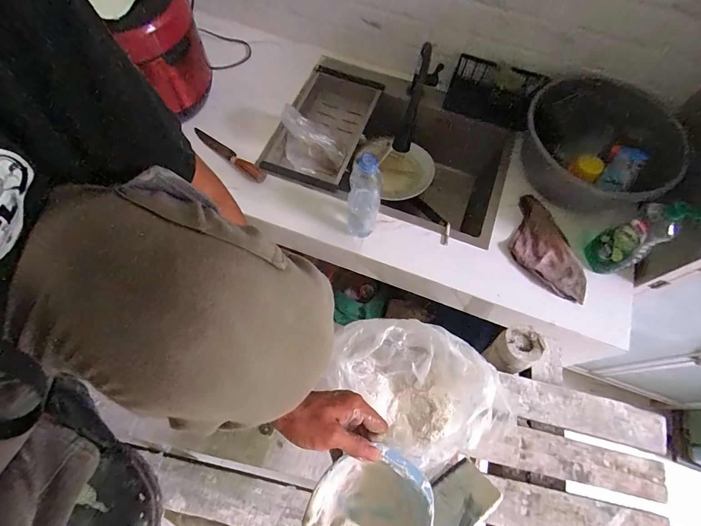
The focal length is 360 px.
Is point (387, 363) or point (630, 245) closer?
point (387, 363)

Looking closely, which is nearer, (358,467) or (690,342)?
(358,467)

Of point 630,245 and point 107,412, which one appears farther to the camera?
point 630,245

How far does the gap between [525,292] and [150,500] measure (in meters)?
0.77

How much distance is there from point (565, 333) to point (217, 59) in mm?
1225

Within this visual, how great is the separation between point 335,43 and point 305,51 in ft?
0.35

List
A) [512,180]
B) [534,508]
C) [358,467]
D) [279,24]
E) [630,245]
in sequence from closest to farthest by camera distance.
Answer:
[358,467] → [534,508] → [630,245] → [512,180] → [279,24]

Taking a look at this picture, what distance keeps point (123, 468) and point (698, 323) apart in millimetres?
1235

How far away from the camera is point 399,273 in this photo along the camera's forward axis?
84.1 centimetres

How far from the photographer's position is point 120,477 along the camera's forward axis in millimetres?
472

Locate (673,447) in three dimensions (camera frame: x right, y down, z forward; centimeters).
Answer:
(129.1, 73.8, 143.8)

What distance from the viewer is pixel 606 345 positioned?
0.76 m

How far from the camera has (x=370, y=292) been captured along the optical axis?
4.798ft

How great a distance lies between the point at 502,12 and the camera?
810 millimetres

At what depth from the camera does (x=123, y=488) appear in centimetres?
46.7

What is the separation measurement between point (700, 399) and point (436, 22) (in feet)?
5.15

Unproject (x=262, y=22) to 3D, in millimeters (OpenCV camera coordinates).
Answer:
(-274, -751, 1129)

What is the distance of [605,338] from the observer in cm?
74.8

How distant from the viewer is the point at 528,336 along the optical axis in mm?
599

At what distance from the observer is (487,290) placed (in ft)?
2.64

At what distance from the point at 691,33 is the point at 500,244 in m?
0.64

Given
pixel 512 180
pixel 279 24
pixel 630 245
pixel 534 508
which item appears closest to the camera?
pixel 534 508

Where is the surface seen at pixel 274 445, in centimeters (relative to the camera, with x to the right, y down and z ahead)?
(-11.4, 27.4, 54.2)
